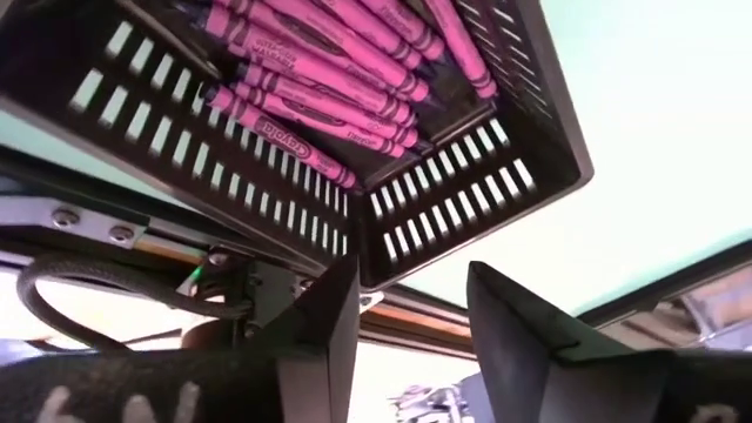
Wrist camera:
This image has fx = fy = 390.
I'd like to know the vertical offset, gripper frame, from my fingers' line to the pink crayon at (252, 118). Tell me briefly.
Looks like 3.9 cm up.
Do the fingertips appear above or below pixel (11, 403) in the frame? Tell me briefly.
The fingertips appear above pixel (11, 403) in the frame.
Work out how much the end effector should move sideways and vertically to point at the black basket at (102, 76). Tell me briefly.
Go 8.5 cm left and 5.4 cm up.
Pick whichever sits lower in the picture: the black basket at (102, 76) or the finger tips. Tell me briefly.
In the picture, the finger tips appear lower than the black basket at (102, 76).
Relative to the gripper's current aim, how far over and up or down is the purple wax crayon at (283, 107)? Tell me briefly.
The offset is 4.6 cm left and 4.2 cm up.
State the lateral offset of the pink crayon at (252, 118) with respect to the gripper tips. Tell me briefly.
That's 5.6 cm left.
